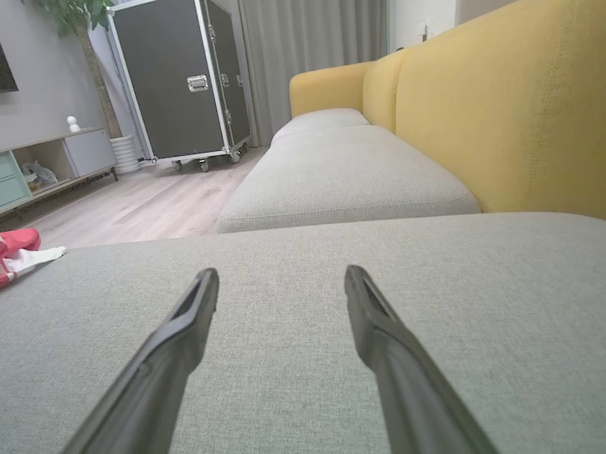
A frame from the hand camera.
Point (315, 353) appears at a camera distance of 227 millimetres.
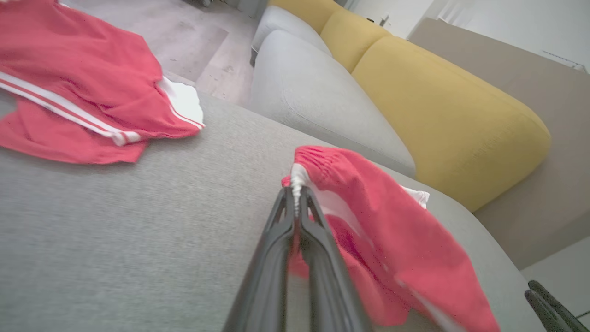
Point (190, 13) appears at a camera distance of 1832 millimetres.
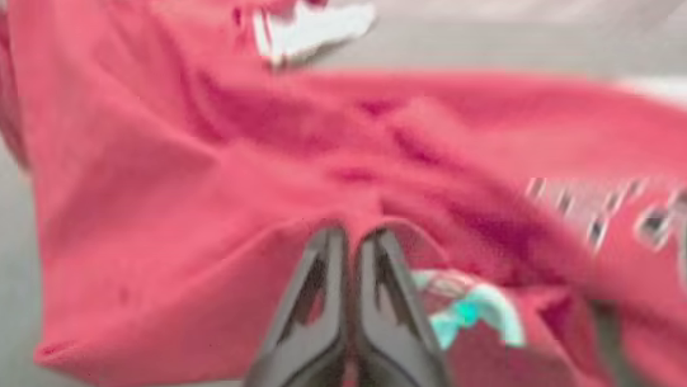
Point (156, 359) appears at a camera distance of 135 millimetres.
